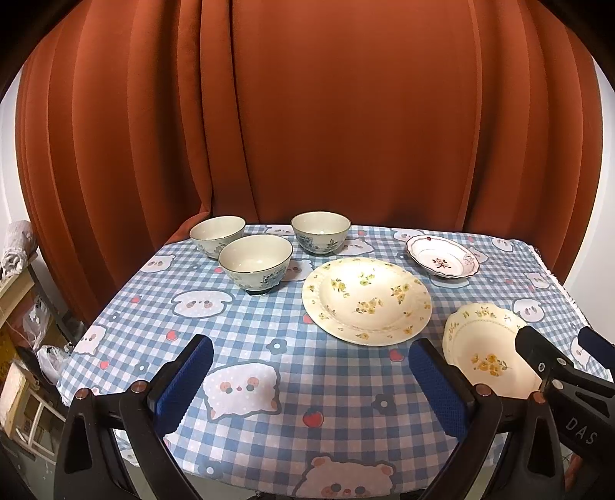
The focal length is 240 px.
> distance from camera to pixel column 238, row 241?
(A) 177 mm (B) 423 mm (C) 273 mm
B
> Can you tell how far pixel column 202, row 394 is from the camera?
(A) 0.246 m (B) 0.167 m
A
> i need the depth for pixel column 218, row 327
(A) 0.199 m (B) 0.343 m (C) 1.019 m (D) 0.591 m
B
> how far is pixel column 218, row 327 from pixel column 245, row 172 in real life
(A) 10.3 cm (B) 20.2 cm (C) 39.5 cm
C
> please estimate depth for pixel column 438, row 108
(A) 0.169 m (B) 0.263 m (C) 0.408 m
C
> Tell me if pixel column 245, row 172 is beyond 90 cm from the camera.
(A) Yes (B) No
B
